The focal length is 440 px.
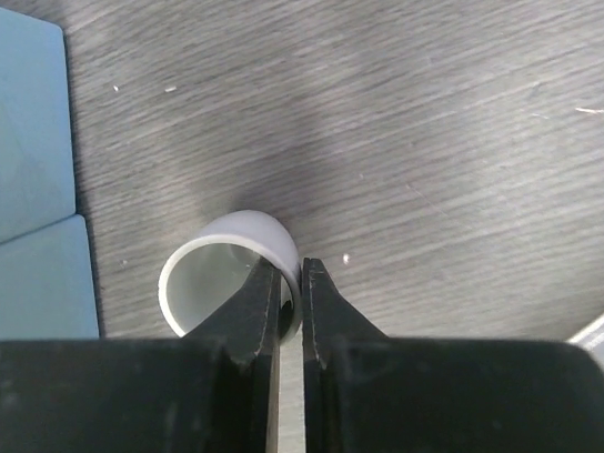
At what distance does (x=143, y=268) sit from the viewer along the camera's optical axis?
0.598ft

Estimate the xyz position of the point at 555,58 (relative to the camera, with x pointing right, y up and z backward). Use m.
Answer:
(0.081, 0.054, -0.137)

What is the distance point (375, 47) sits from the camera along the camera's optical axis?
14.4cm

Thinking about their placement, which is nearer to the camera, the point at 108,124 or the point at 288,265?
the point at 288,265

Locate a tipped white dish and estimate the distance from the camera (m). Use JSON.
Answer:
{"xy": [222, 268], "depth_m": 0.155}

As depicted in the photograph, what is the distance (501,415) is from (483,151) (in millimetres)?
133

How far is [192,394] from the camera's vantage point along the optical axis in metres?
0.040

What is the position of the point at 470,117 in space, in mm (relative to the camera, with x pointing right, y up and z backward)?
(57, 37, -146)

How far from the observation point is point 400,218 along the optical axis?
160mm

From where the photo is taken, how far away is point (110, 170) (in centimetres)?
17.1

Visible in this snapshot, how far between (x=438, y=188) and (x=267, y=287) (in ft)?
0.252

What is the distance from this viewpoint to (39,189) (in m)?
0.149

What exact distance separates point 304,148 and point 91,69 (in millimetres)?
86

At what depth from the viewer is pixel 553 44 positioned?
13.6 centimetres

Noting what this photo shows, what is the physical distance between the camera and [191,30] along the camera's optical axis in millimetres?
151

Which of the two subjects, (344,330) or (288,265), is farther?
(288,265)

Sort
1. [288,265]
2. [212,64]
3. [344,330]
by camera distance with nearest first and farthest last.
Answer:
[344,330], [288,265], [212,64]

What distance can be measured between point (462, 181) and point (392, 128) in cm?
3.1
